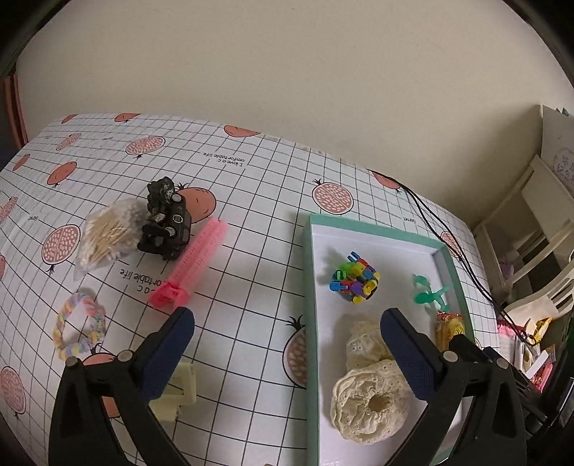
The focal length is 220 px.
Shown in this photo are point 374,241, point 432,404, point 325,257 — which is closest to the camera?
point 432,404

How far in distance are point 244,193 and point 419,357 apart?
10.11 inches

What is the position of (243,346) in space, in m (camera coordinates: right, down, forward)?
(-0.036, 0.085, 0.171)

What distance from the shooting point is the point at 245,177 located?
0.952 feet

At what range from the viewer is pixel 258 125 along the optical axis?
392mm

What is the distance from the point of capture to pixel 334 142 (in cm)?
40.5

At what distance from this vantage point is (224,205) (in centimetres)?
25.4

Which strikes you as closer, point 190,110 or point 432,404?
point 432,404

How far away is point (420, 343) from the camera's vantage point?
7.2cm

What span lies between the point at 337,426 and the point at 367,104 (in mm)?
472

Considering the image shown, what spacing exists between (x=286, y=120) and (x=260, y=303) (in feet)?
1.154

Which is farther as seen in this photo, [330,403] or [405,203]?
[405,203]

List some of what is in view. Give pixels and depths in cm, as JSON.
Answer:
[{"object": "counter", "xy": [251, 215], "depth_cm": 25.4}, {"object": "pink roller", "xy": [196, 269], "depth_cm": 17.8}]

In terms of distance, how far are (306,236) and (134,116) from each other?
18.29 inches

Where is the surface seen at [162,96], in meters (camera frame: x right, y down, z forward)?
(-0.273, -0.332, 0.346)

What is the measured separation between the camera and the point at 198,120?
35.6cm

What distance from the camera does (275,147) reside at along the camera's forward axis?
352 mm

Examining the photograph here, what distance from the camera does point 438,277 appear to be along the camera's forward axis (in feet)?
0.893
